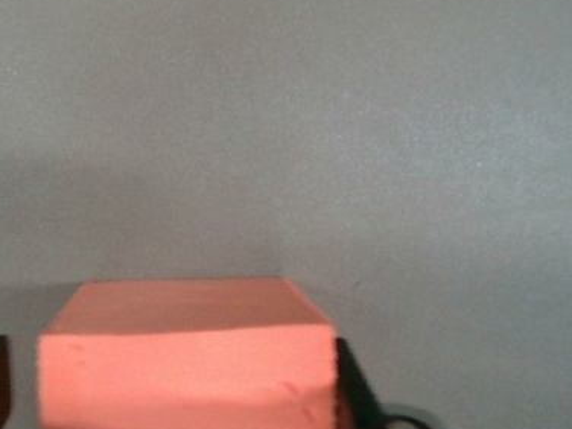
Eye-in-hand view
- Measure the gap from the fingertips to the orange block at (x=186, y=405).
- Something like 53 mm.
